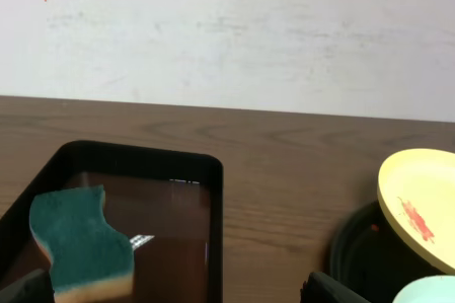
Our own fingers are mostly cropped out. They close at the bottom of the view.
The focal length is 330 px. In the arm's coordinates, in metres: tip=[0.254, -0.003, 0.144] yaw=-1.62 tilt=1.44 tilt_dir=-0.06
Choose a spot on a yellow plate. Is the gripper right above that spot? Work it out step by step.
Yellow plate: pixel (438, 192)
Where the gripper would land: below the image
Gap right in the image ≈ 0.311 m
Gap up in the image ≈ 0.241 m
Image right, in the arm's axes = (cos(yaw), sin(yaw)) = (cos(-1.62), sin(-1.62)) = (-0.049, -0.999)
Image up, in the arm's axes = (-sin(yaw), cos(yaw)) = (0.999, -0.049)
Move = gap right × image right + gap up × image up = 0.311 × (-0.049, -0.999) + 0.241 × (0.999, -0.049) = (0.226, -0.322) m
Target = tip + move = (0.254, -0.003) + (0.226, -0.322) = (0.480, -0.325) m
Distance to move = √(0.226² + (-0.322)²) = 0.393 m
Lined up (within 0.02 m)? 0.393 ≥ 0.02, so no
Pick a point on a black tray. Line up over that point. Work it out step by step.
Black tray: pixel (85, 156)
Where the gripper would land: below the image
Gap right in the image ≈ -0.102 m
Gap up in the image ≈ 0.276 m
Image right, in the arm's axes = (cos(yaw), sin(yaw)) = (cos(-1.62), sin(-1.62)) = (-0.049, -0.999)
Image up, in the arm's axes = (-sin(yaw), cos(yaw)) = (0.999, -0.049)
Move = gap right × image right + gap up × image up = -0.102 × (-0.049, -0.999) + 0.276 × (0.999, -0.049) = (0.281, 0.088) m
Target = tip + move = (0.254, -0.003) + (0.281, 0.088) = (0.535, 0.085) m
Distance to move = √(0.281² + 0.088²) = 0.294 m
Already lined up (within 0.02 m)? 0.294 ≥ 0.02, so no
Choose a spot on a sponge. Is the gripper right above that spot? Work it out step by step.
Sponge: pixel (87, 250)
Where the gripper would land: below the image
Gap right in the image ≈ -0.063 m
Gap up in the image ≈ 0.125 m
Image right, in the arm's axes = (cos(yaw), sin(yaw)) = (cos(-1.62), sin(-1.62)) = (-0.049, -0.999)
Image up, in the arm's axes = (-sin(yaw), cos(yaw)) = (0.999, -0.049)
Move = gap right × image right + gap up × image up = -0.063 × (-0.049, -0.999) + 0.125 × (0.999, -0.049) = (0.128, 0.057) m
Target = tip + move = (0.254, -0.003) + (0.128, 0.057) = (0.382, 0.054) m
Distance to move = √(0.128² + 0.057²) = 0.140 m
Lined up (within 0.02 m)? 0.140 ≥ 0.02, so no
